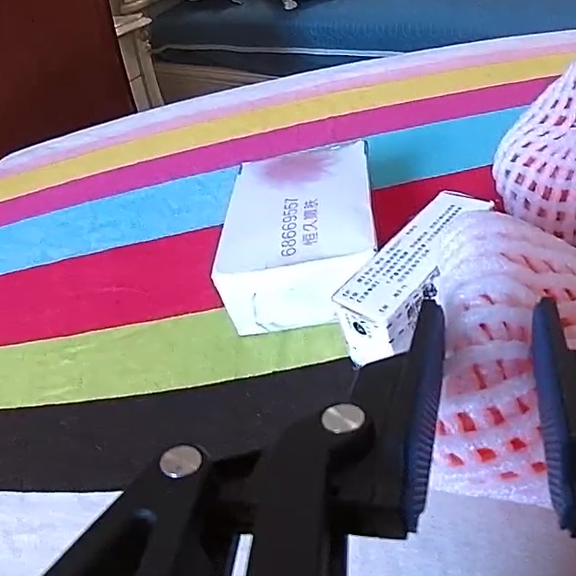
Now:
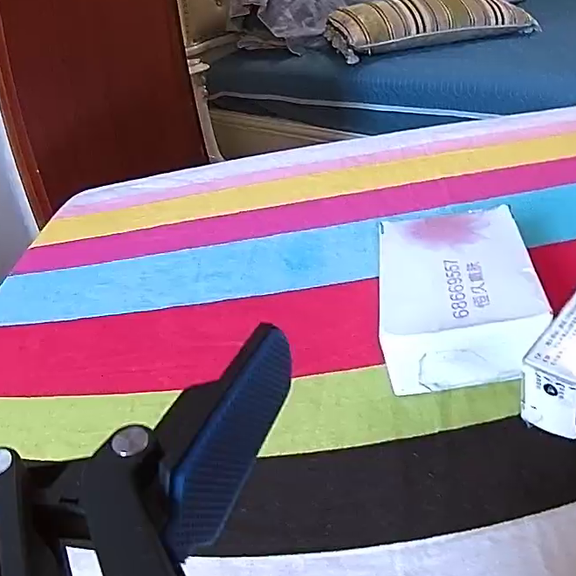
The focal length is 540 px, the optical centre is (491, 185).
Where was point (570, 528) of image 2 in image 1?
hidden
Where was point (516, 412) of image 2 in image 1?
[347, 353]
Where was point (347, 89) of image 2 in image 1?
[285, 34]
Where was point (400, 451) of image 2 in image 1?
[234, 390]
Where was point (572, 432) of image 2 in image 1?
hidden
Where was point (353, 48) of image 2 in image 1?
out of view
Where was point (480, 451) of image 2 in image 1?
[306, 392]
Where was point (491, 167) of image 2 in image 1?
[379, 105]
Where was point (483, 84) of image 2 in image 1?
[417, 24]
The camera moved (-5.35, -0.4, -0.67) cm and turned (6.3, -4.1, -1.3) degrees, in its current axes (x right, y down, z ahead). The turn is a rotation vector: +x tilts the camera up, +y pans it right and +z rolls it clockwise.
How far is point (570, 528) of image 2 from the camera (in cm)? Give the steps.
In image 1: hidden, so can't triangulate
Estimated depth: about 15.0 cm
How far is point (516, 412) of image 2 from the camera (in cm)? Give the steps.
In image 1: (347, 353)
Lens distortion: too large to triangulate
Estimated depth: about 19.8 cm
